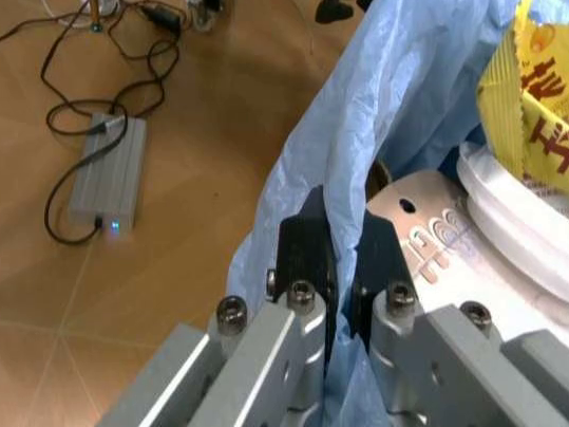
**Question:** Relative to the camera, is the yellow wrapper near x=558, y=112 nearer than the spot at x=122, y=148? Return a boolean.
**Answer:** true

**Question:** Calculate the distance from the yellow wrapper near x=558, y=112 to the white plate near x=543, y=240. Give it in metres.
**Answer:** A string stretched from the yellow wrapper near x=558, y=112 to the white plate near x=543, y=240 would measure 0.038 m.

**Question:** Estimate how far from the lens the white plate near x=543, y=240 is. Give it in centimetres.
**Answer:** In this image, the depth of the white plate near x=543, y=240 is roughly 11.4 cm.

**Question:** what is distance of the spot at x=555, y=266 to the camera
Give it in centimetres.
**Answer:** Measured from the camera, the spot at x=555, y=266 is 11.5 cm away.

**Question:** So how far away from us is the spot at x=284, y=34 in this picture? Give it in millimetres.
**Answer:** The camera is separated from the spot at x=284, y=34 by 1455 mm.

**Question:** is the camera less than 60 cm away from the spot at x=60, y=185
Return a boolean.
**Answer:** false

